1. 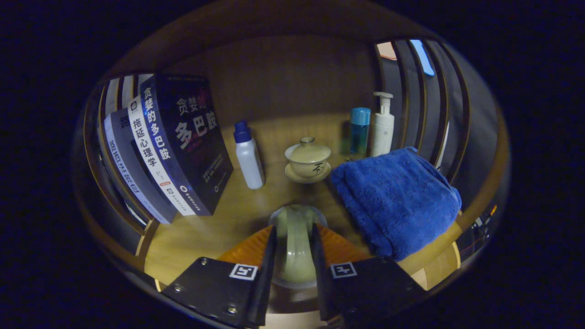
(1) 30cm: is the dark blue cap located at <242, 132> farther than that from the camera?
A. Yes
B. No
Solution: B. No
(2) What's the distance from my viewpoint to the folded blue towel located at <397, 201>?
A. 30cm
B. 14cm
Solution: B. 14cm
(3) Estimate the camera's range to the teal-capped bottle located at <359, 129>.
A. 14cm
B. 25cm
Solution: B. 25cm
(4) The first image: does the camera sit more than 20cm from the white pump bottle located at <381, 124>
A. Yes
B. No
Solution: A. Yes
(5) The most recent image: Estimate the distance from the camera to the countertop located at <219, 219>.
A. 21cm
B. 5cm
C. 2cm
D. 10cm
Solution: A. 21cm
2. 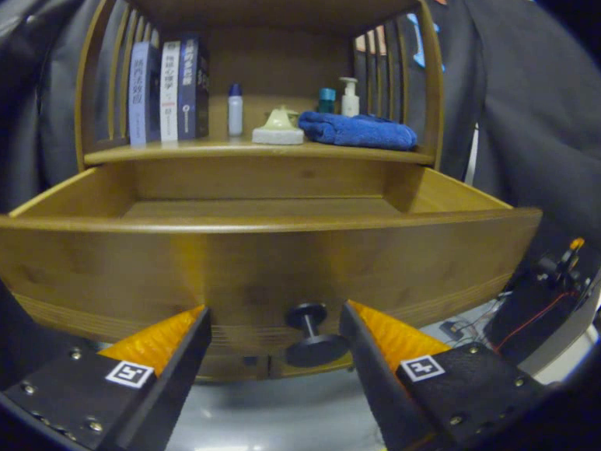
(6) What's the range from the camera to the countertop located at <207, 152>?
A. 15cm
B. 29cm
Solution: B. 29cm
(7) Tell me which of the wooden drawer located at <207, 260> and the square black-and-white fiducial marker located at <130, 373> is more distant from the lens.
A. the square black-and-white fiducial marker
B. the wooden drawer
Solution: B. the wooden drawer
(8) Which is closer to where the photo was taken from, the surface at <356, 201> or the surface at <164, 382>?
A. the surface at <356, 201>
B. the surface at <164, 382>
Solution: B. the surface at <164, 382>
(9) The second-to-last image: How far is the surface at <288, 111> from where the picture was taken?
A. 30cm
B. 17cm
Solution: A. 30cm
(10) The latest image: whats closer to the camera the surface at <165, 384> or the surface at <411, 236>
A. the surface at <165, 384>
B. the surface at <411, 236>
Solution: A. the surface at <165, 384>
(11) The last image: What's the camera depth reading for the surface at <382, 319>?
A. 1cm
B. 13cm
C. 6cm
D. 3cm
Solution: B. 13cm
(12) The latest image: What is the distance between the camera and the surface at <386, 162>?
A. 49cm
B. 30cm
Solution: A. 49cm
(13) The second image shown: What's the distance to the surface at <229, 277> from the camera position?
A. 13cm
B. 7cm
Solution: A. 13cm
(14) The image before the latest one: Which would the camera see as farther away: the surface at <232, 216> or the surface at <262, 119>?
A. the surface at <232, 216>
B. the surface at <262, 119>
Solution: B. the surface at <262, 119>
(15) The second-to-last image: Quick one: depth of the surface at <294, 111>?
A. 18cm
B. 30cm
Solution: B. 30cm
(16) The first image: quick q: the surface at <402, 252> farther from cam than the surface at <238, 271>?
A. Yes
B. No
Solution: A. Yes
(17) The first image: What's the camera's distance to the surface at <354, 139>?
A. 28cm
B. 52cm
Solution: A. 28cm
